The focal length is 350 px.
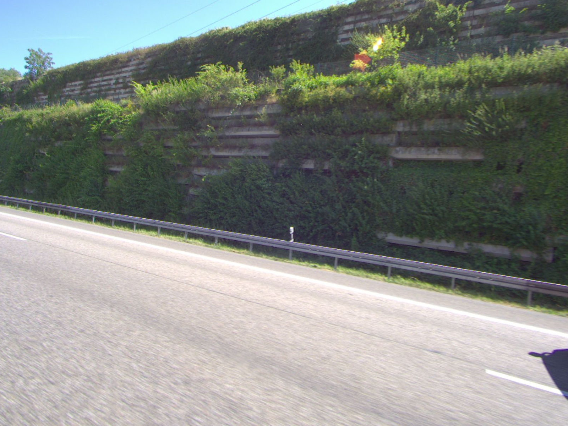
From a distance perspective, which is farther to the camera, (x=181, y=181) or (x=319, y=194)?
(x=181, y=181)

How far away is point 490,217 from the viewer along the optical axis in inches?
522

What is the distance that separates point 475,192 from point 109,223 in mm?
21069

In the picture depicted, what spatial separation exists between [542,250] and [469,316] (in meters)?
7.33

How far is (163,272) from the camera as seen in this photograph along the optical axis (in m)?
8.23

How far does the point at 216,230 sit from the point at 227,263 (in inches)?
309

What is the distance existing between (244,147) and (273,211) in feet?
15.7

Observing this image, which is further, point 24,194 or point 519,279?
point 24,194

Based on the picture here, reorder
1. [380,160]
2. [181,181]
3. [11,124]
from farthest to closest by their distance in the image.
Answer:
[11,124] → [181,181] → [380,160]

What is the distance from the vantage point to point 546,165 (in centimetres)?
1333

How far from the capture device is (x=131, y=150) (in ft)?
80.9

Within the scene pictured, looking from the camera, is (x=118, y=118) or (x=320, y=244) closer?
(x=320, y=244)

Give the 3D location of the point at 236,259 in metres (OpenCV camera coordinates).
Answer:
(-1.68, 1.60, 12.37)

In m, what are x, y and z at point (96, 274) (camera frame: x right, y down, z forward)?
(-3.75, 1.19, 6.82)

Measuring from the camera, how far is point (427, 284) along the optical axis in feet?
38.7

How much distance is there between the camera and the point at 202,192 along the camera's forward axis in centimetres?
2003

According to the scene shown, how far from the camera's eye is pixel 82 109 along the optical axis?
29793 mm

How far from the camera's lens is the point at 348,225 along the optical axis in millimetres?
15521

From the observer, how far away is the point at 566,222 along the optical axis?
12663 millimetres

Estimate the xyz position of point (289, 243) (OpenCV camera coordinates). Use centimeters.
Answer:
(22, 118, 1399)

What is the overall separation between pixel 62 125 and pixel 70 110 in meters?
1.48

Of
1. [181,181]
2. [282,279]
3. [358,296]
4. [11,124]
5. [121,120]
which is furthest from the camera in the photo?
[11,124]

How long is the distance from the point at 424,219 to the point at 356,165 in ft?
12.3
